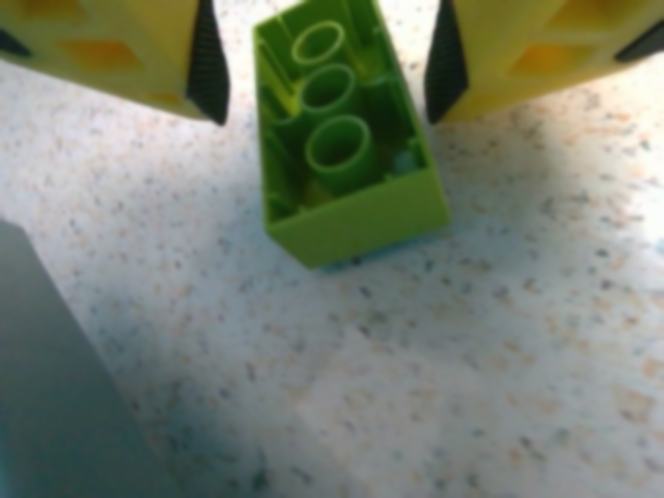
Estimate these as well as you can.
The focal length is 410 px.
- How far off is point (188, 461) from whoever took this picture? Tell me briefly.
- Relative to the camera, point (188, 461) sits at a depth of 3.3 inches.
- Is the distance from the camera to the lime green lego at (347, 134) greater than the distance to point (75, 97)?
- no
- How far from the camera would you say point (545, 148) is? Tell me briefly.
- From the lens, point (545, 148) is about 3.3 inches away.
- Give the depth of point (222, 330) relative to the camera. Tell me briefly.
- The distance from the camera to point (222, 330) is 3.8 inches.
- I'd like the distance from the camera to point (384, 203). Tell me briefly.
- The distance from the camera to point (384, 203) is 2.8 inches.
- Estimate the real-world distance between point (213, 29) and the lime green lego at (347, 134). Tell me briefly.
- The Euclidean distance from point (213, 29) to the lime green lego at (347, 134) measures 1.4 inches.
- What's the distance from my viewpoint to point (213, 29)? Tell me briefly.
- The distance between the lens and point (213, 29) is 3.2 inches.
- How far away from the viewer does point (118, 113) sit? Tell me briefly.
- The distance between the lens and point (118, 113) is 6.3 inches.
